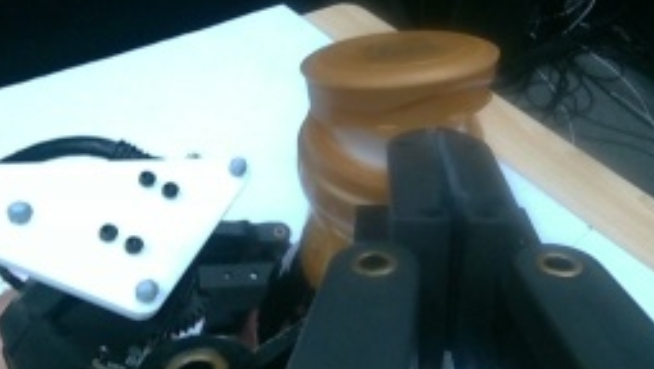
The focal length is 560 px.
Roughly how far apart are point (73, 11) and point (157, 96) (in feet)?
2.305

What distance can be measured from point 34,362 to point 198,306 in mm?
53

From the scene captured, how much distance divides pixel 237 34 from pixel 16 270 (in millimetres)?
460

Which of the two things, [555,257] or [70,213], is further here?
[70,213]

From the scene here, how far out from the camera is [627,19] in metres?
1.724

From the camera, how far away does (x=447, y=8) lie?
1503mm

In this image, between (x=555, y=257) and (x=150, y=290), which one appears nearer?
(x=555, y=257)

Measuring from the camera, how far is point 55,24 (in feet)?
3.453

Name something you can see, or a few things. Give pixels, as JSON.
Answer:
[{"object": "brown cap", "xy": [398, 108]}]

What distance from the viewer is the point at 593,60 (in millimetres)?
1820

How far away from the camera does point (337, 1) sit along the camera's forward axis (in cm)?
148.8

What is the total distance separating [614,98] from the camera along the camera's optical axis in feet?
5.498

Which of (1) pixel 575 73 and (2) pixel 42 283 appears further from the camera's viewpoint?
(1) pixel 575 73

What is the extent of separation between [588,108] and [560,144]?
129.3 cm

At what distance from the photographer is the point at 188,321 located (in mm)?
191

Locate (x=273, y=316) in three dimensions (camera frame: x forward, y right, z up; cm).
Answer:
(19.6, -1.8, -4.5)

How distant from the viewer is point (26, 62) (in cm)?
106.4

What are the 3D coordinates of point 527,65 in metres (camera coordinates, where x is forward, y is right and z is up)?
(1.644, 0.617, 0.367)
